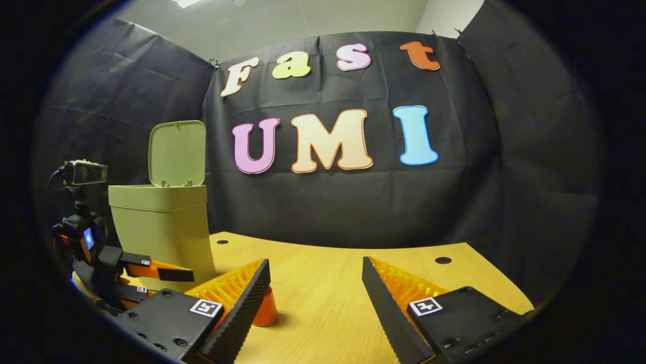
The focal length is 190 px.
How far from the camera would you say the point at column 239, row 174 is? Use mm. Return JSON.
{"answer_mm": 968}
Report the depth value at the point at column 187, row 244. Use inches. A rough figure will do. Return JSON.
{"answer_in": 11}
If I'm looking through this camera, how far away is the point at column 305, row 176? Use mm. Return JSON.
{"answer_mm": 865}
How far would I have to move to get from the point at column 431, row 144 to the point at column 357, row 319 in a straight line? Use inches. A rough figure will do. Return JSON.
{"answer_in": 31}
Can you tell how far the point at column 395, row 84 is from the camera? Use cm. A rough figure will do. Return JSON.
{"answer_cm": 80}
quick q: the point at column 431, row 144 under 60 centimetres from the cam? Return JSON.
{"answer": false}
